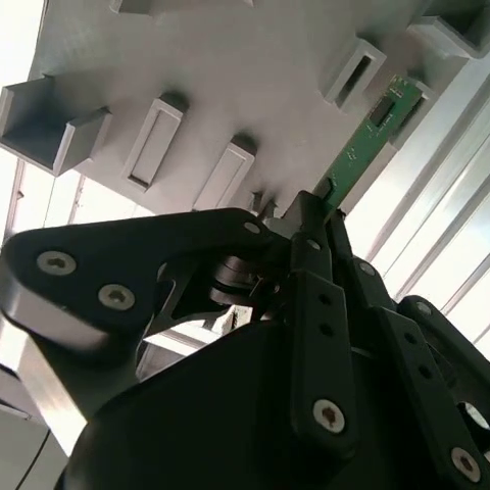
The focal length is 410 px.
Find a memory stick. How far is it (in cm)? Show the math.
Location: (369, 140)
Edge pixels: (325, 203), (413, 83)
Apparent size = √((413 − 325)² + (203 − 83)²) = 149 px
Real size ≈ 5.5 cm
Depth = focal length × real size ÷ apparent size = 410 × 5.5 ÷ 149 = 15.1 cm
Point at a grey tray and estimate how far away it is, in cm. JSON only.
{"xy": [218, 72], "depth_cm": 22.7}
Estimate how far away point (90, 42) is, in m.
0.22
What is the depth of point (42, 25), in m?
0.22
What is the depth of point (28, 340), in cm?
7.0
